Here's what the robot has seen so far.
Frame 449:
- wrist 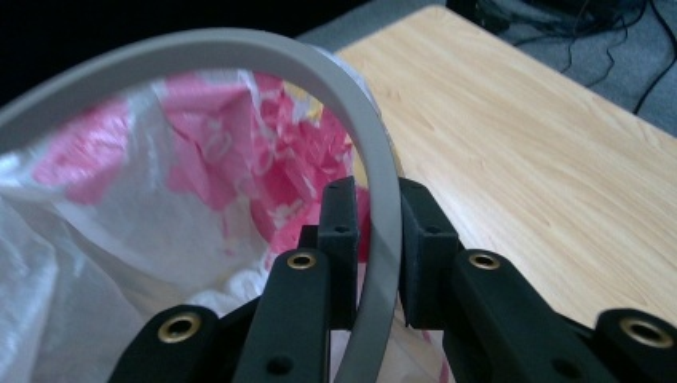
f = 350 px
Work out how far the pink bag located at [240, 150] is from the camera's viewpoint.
19.1 centimetres
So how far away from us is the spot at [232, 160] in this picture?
19.7 centimetres
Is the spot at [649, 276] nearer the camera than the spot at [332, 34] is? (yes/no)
Yes
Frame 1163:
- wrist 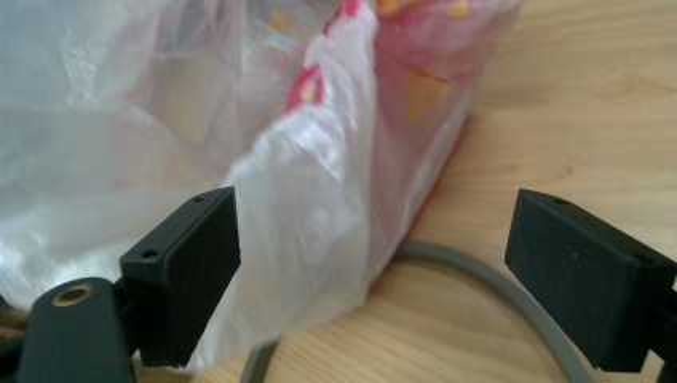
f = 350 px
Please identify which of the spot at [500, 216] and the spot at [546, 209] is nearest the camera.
The spot at [546, 209]
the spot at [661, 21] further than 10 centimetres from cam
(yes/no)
Yes
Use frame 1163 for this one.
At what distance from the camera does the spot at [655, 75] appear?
22.2 centimetres
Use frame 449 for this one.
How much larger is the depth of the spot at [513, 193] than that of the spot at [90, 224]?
19.8 centimetres
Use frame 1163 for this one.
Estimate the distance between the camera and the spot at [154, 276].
6.5 centimetres
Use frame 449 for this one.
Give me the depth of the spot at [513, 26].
146.7 centimetres
